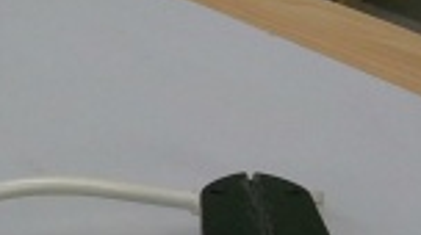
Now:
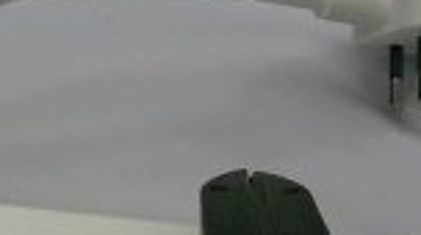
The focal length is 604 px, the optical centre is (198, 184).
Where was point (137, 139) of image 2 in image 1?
out of view
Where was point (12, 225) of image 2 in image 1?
out of view
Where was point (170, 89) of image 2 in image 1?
out of view
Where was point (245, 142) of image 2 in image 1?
out of view
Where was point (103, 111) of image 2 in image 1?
out of view
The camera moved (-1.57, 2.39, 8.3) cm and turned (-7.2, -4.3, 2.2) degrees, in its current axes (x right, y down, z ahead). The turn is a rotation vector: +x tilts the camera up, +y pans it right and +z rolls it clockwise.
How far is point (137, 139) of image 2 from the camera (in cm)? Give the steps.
Match in image 1: out of view, so can't triangulate
Estimated depth ≈ 16.9 cm
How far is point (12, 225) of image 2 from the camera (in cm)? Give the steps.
Match in image 1: out of view, so can't triangulate
Estimated depth ≈ 12.4 cm
